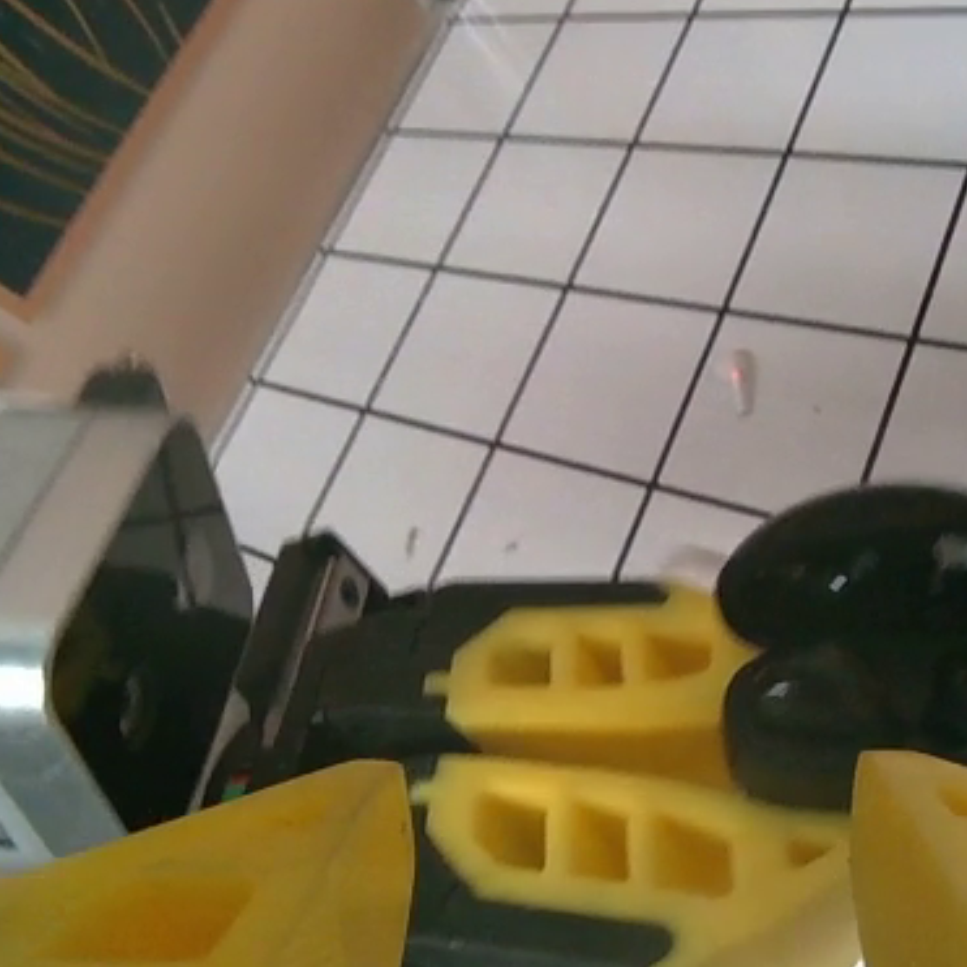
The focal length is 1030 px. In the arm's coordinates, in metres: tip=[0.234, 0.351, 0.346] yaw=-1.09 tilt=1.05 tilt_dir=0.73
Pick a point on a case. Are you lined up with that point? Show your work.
Case: pixel (913, 694)
Where the gripper would land if lowered vertically: (772, 869)
Offset right in the picture ≈ 0.020 m
Offset up in the picture ≈ 0.020 m
Picture right, in the arm's axes = (cos(yaw), sin(yaw)) = (cos(-1.09), sin(-1.09)) = (0.462, -0.887)
Picture up, in the arm's axes = (-sin(yaw), cos(yaw)) = (0.887, 0.462)
Move = offset right × picture right + offset up × picture up = 0.020 × (0.462, -0.887) + 0.020 × (0.887, 0.462) = (0.027, -0.009) m
Goal = tip + move = (0.234, 0.351) + (0.027, -0.009) = (0.261, 0.342) m
Distance to move = √(0.027² + (-0.009)²) = 0.028 m
Lined up (within 0.02 m)? 0.028 ≥ 0.02, so no
